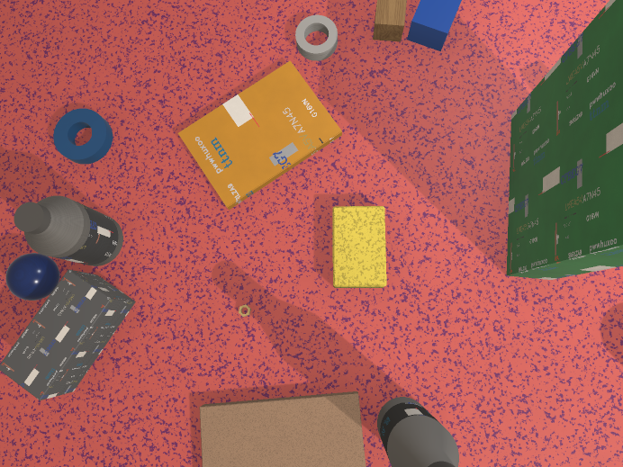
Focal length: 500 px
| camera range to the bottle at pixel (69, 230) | 20.5 inches. |
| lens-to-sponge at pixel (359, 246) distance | 23.1 inches. |
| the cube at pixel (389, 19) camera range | 24.7 inches. |
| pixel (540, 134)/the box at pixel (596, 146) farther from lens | Pixel (540, 134). |
